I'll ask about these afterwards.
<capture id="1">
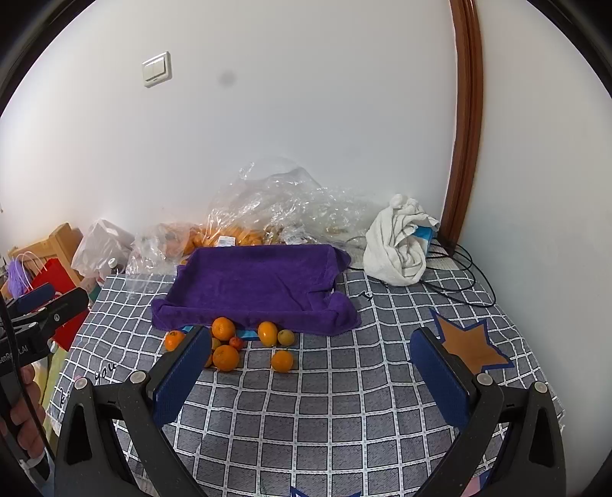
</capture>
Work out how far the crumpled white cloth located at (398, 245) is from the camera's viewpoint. 477 mm
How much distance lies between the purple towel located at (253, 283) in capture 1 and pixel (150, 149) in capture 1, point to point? 500 mm
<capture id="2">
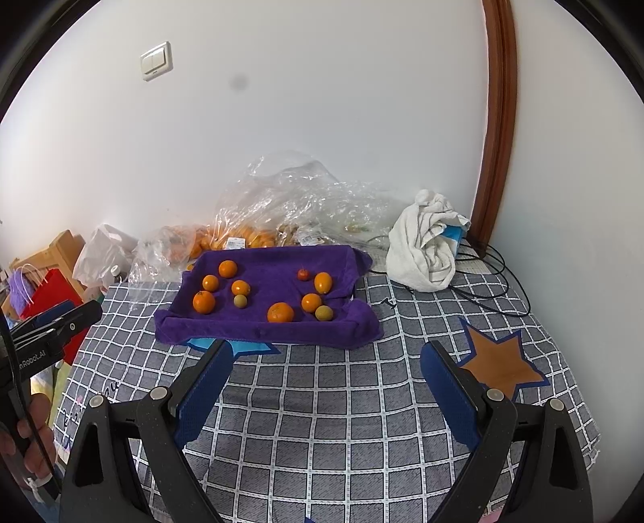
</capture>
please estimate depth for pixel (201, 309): 395 mm
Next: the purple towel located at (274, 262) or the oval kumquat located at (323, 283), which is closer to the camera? the oval kumquat
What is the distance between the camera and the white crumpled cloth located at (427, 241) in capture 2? 432 mm
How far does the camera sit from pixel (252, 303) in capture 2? 429 mm
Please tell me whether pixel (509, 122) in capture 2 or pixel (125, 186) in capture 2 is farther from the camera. pixel (125, 186) in capture 2
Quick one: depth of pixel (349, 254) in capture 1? 554 mm
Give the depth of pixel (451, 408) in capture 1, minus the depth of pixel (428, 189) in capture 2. -508 mm
